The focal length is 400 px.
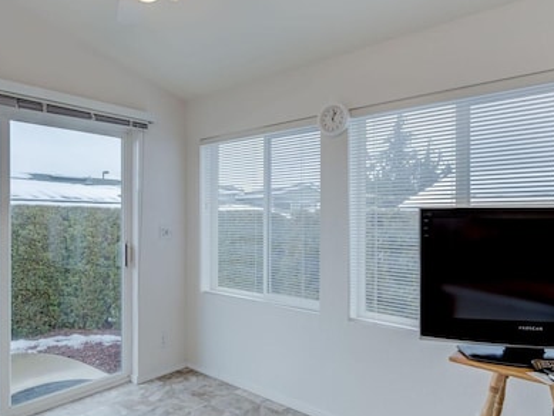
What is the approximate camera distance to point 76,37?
280 cm

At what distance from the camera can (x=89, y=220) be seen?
2.98 m

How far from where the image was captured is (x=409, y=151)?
2.51 meters

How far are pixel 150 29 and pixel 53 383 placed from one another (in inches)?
103

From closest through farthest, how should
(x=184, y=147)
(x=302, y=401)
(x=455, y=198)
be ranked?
(x=455, y=198)
(x=302, y=401)
(x=184, y=147)

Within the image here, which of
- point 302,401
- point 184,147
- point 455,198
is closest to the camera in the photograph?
point 455,198

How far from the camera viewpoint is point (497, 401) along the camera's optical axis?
187 cm

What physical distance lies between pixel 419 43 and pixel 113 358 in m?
3.16

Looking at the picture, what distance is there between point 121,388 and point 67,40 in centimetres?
272

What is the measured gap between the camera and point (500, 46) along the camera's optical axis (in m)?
2.21

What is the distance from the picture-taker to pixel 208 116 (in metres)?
3.47

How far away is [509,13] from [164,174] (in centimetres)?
258

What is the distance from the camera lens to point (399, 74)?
2.50 meters

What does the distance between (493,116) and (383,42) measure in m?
0.77

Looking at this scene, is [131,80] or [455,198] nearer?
[455,198]

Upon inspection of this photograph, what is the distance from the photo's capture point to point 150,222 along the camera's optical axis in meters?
3.31

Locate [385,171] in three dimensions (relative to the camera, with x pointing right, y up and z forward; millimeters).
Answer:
(652, 221, 2591)

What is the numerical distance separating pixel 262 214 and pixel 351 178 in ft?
2.71

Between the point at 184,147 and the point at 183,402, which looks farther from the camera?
the point at 184,147

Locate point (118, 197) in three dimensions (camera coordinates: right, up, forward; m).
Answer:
(-1.34, 0.09, 3.20)

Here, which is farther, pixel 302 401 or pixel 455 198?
pixel 302 401

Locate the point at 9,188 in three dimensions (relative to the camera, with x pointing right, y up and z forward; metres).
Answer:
(-1.84, 0.13, 2.52)

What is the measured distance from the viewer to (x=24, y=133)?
2636mm
